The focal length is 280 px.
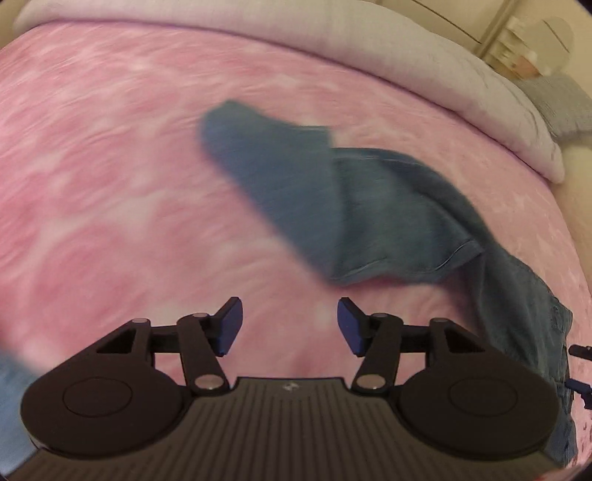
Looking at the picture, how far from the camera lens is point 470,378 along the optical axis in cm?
5.5

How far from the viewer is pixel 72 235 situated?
0.190m

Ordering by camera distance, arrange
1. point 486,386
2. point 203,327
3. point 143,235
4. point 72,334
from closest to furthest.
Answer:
point 486,386 < point 203,327 < point 72,334 < point 143,235

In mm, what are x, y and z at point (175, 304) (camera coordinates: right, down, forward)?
(-91, 48, 195)

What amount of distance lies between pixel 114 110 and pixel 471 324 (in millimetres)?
490

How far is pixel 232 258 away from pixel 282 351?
0.283 feet

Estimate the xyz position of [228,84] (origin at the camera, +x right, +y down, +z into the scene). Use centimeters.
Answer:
(-9.3, -22.5, 34.6)

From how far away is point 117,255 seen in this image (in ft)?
0.648

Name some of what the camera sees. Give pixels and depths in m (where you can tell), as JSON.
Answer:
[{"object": "grey bolster", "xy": [370, 48]}, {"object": "pink blanket", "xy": [111, 185], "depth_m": 0.225}]

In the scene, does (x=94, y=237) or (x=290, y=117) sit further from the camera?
(x=290, y=117)

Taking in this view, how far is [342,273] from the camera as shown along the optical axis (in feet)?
0.721

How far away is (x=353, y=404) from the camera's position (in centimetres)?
5.4

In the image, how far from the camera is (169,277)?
0.204 metres

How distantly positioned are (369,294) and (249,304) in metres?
0.101

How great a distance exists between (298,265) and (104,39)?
61.0cm

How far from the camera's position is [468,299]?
257 millimetres

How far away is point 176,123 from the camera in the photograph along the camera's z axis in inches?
11.23

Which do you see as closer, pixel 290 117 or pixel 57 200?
pixel 57 200
